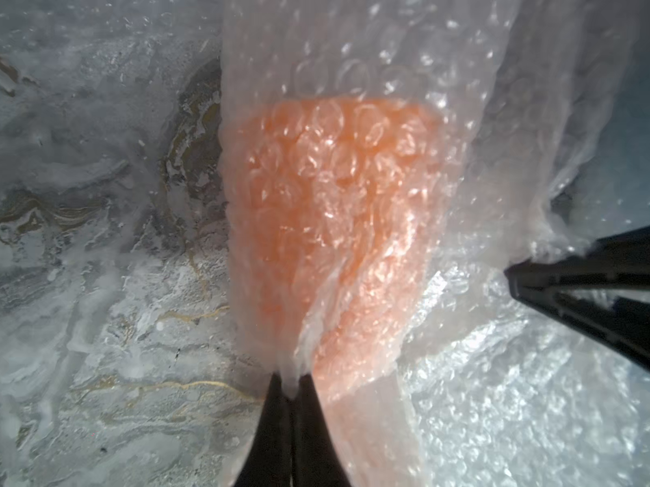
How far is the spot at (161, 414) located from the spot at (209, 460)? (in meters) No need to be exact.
0.04
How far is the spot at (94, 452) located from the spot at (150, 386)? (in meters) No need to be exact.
0.05
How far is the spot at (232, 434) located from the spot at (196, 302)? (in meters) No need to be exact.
0.09
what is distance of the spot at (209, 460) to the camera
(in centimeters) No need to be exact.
17
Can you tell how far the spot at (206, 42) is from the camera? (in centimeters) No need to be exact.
14
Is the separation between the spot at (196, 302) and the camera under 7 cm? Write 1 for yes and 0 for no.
0
